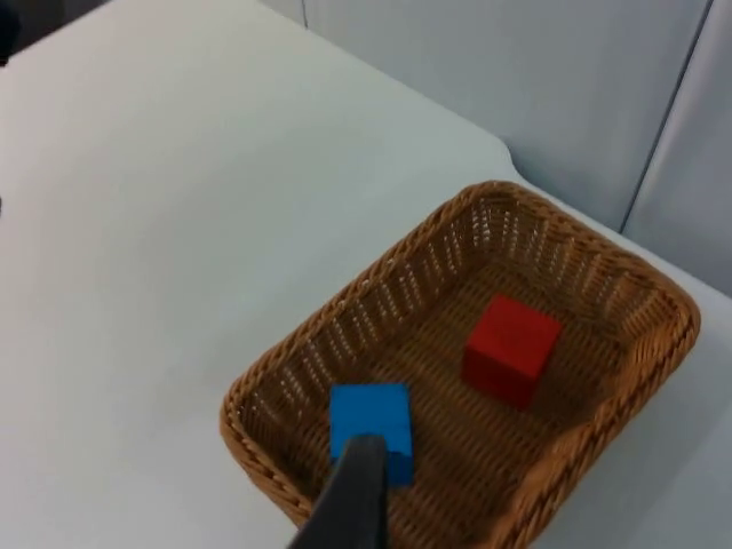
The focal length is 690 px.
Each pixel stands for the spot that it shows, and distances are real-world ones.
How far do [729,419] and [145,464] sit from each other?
1.342 ft

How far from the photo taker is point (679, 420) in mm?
493

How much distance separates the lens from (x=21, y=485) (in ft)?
1.60

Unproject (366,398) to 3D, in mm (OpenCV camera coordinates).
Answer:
(1, 67, 442)

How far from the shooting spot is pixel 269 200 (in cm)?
62.9

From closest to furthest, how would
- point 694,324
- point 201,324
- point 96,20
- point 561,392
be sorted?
1. point 694,324
2. point 561,392
3. point 201,324
4. point 96,20

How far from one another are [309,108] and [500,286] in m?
0.28

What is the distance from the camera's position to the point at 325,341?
0.48 metres

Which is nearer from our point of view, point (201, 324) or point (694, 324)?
point (694, 324)

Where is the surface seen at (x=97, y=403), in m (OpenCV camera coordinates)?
(-0.198, 0.081, 0.521)

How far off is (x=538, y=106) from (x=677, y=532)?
35.2 cm

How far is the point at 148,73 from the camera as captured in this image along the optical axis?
0.74 meters

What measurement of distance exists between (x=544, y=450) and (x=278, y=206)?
0.31 m

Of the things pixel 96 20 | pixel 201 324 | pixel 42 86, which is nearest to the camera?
pixel 201 324

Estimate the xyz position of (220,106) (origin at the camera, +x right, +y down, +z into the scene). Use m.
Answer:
(-0.145, -0.188, 0.703)

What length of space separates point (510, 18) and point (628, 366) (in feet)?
0.95

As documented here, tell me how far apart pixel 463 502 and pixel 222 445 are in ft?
0.57

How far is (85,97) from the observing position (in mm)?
720

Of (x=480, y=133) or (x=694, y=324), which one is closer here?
(x=694, y=324)

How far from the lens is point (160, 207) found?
2.065ft

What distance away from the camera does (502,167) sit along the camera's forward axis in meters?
0.64

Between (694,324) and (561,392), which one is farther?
(561,392)

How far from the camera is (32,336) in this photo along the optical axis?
21.91 inches
